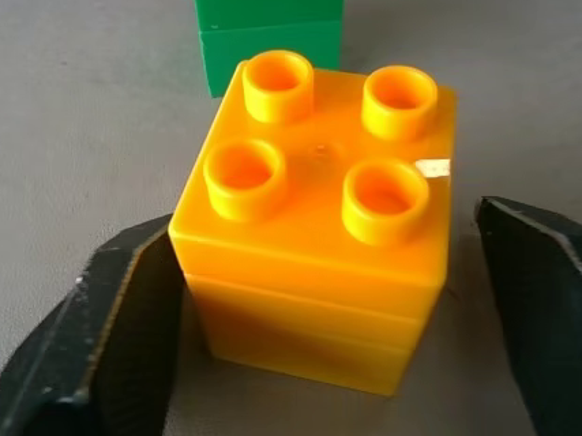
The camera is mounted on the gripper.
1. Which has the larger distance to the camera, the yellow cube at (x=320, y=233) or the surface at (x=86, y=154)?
That would be the surface at (x=86, y=154).
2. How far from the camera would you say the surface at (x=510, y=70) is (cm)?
Roughly 13.4 cm.
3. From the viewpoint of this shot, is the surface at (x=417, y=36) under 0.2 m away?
Yep
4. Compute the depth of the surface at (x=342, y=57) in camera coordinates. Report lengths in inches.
Roughly 5.4 in.
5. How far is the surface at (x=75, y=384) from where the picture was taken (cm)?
I'd estimate 5.9 cm.
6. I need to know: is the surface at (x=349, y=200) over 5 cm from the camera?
Yep
